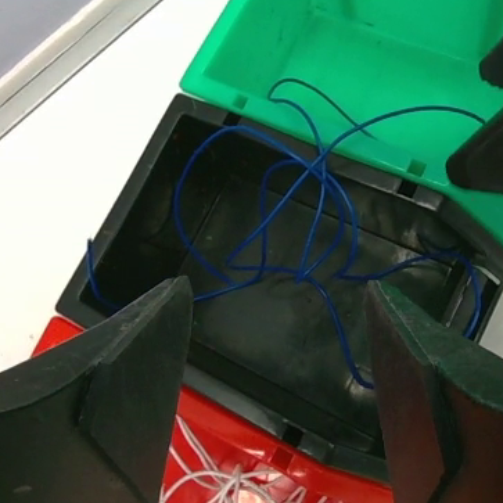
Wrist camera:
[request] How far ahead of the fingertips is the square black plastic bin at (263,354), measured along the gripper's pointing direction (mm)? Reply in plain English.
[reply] About 54 mm.
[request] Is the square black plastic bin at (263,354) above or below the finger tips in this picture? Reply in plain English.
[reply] The square black plastic bin at (263,354) appears below the finger tips in the picture.
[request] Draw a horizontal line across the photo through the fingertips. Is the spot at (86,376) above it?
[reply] No.
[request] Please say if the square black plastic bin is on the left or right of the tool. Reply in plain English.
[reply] Left, as far as I can tell.
